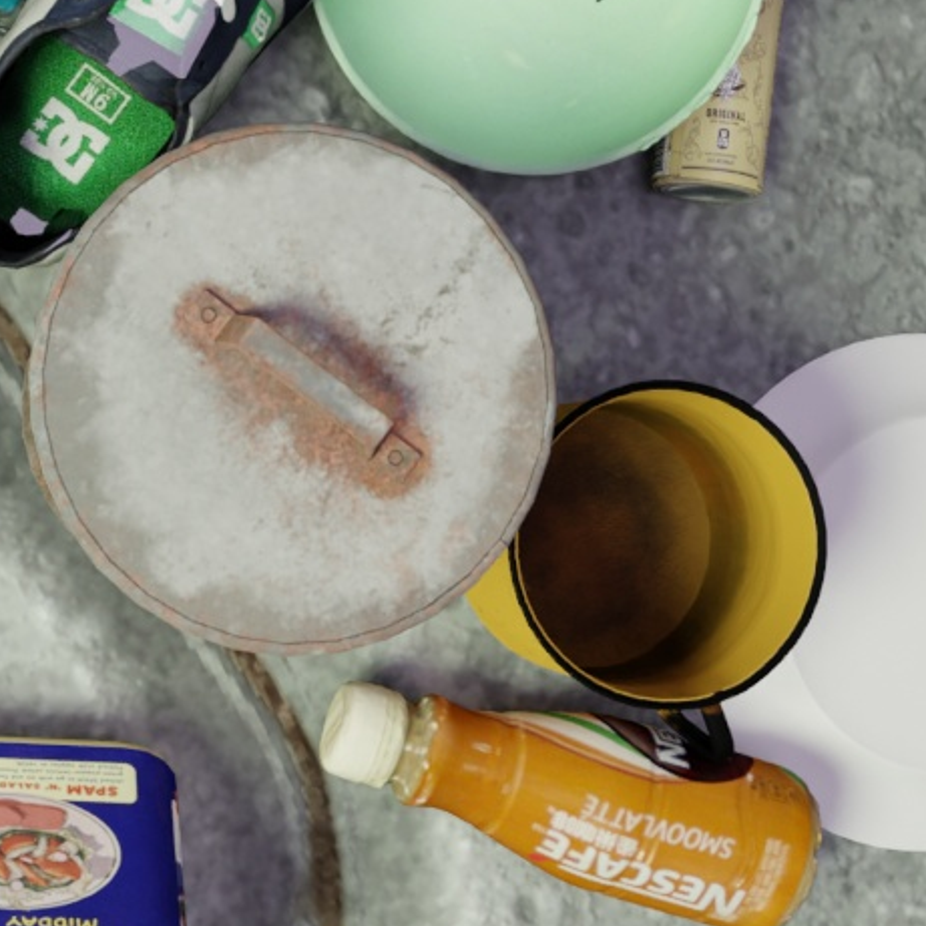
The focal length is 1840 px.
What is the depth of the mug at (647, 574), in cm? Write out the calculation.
Edges: (752, 405), (589, 689)
Actual size ≈ 10.8 cm
Size in pixels = √((752 − 589)² + (689 − 405)²) = 327 px
Distance from the camera = focal length × actual size ÷ size in pixels = 1840 × 10.8 ÷ 327 = 60.8 cm
